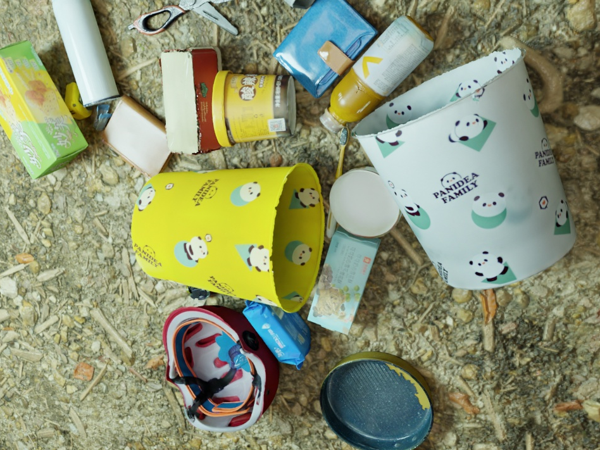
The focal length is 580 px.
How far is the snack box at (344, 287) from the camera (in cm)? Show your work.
Endpoints: (357, 236), (326, 329)
Physical span ≈ 16.4 cm
Apparent span = sqrt((357 - 326)^2 + (329 - 236)^2) = 98 px
Depth = focal length * physical span / apparent span = 580 * 16.4 / 98 = 97.1 cm
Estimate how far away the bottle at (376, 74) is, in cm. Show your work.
Endpoints: (420, 26), (324, 127)
Physical span ≈ 20.3 cm
Apparent span = sqrt((420 - 324)^2 + (127 - 26)^2) = 139 px
Depth = focal length * physical span / apparent span = 580 * 20.3 / 139 = 84.7 cm
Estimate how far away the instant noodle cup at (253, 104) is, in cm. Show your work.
Endpoints: (211, 108), (296, 108)
Physical span ≈ 13.2 cm
Apparent span = 296 - 211 = 85 px
Depth = focal length * physical span / apparent span = 580 * 13.2 / 85 = 90.1 cm
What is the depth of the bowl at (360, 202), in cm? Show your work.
Endpoints: (329, 208), (399, 209)
Physical span ≈ 10.9 cm
Apparent span = sqrt((399 - 329)^2 + (209 - 208)^2) = 70 px
Depth = focal length * physical span / apparent span = 580 * 10.9 / 70 = 90.3 cm
